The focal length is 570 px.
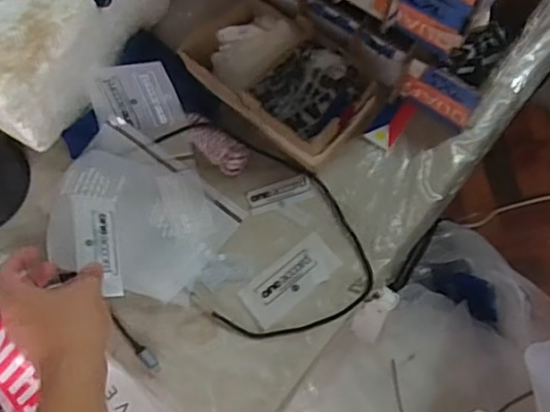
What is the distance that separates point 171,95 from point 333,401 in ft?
1.498

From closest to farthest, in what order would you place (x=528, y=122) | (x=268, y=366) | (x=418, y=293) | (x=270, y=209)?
1. (x=268, y=366)
2. (x=270, y=209)
3. (x=418, y=293)
4. (x=528, y=122)

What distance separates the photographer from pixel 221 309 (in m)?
0.553

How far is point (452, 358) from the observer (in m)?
0.809

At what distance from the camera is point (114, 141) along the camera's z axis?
591 millimetres

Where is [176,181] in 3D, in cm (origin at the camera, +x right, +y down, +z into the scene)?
(-10.0, -2.5, 59.2)

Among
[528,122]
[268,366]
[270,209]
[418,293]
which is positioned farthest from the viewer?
[528,122]

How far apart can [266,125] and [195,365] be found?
0.239 metres

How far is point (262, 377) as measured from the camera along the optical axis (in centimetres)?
52.3

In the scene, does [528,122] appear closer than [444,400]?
No

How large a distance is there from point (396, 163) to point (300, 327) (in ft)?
0.632

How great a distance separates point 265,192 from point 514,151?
983 millimetres

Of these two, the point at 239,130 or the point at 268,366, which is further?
the point at 239,130

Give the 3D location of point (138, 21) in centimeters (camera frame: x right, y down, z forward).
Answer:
(-14.7, -19.9, 62.1)

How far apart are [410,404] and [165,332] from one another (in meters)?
0.432

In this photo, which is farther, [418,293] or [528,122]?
[528,122]

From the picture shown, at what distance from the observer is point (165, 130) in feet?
1.943

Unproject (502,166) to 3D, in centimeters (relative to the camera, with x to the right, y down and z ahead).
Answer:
(55.6, -9.6, 136.4)

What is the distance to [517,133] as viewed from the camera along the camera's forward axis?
1351mm

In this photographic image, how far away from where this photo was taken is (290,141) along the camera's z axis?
0.558 meters

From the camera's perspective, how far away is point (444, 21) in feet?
1.566

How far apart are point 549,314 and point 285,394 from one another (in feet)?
1.189

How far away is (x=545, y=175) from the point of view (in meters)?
1.363
